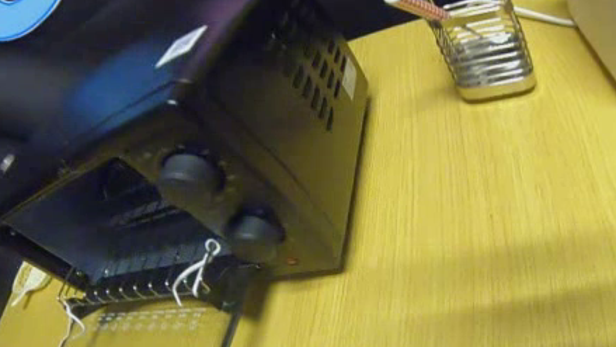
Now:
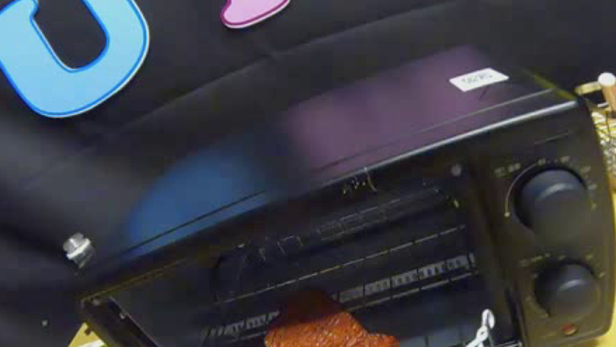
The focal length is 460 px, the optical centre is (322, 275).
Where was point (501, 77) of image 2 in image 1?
[188, 47]
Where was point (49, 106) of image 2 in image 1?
[0, 33]
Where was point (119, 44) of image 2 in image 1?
out of view
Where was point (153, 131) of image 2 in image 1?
[90, 38]
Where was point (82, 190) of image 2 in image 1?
[43, 94]
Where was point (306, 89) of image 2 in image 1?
out of view
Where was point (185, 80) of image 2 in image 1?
out of view
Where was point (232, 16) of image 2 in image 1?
out of view
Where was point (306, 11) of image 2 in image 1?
out of view
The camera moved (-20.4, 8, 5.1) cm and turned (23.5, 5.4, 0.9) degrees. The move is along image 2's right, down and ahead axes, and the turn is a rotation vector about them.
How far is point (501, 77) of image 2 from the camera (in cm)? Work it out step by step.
In image 1: (188, 47)
Lens distortion: too large to triangulate
Depth by eye ≈ 22.8 cm
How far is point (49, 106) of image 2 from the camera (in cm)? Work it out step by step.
In image 1: (0, 33)
Lens distortion: too large to triangulate
Depth by eye ≈ 63.3 cm
